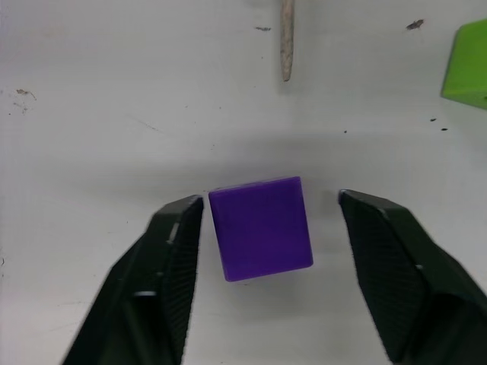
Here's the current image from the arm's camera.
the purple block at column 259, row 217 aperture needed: 2.9 cm.
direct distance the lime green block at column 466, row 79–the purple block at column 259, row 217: 9.7 cm.
